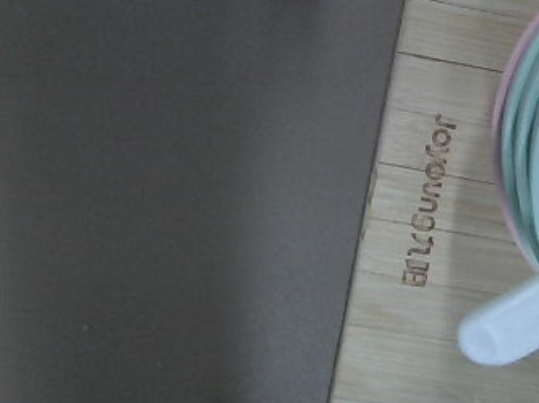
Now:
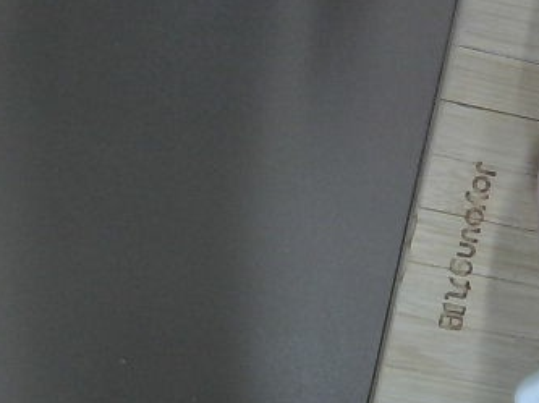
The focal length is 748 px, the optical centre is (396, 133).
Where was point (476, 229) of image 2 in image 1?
[437, 183]
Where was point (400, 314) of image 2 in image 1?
[363, 272]
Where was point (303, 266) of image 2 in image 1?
[265, 226]
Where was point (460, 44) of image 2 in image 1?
out of view
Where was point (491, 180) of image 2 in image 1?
[451, 133]
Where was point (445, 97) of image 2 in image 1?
[403, 50]
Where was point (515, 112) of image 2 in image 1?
[474, 63]
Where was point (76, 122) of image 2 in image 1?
[30, 85]
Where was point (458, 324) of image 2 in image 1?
[422, 280]
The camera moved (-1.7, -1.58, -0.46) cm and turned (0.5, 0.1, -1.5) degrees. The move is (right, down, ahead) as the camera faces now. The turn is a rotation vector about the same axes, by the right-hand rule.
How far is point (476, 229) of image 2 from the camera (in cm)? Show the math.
In image 1: (437, 183)
Lens distortion: small
Without the rotation = (437, 183) rotated by (-0.5, -0.1, 1.5) degrees = (434, 191)
Shift in x = 434 - 476 = -42 px
Pixels from centre = 434 - 396 = 38 px
Depth = (focal length * move right - pixels from centre * move ahead) / shift = (748 * (-1.7) - 38 * (-0.46)) / (-42) = (-1271.6 - (-17.48)) / (-42) = -1254.12 / (-42) = 29.9 cm
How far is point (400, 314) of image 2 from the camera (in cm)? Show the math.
In image 1: (363, 272)
Lens distortion: small
Without the rotation = (363, 272) rotated by (-0.5, -0.1, 1.5) degrees = (358, 278)
Shift in x = 358 - 400 = -42 px
Pixels from centre = 358 - 396 = -38 px
Depth = (focal length * move right - pixels from centre * move ahead) / shift = (748 * (-1.7) - (-38) * (-0.46)) / (-42) = (-1271.6 - 17.48) / (-42) = -1289.08 / (-42) = 30.7 cm
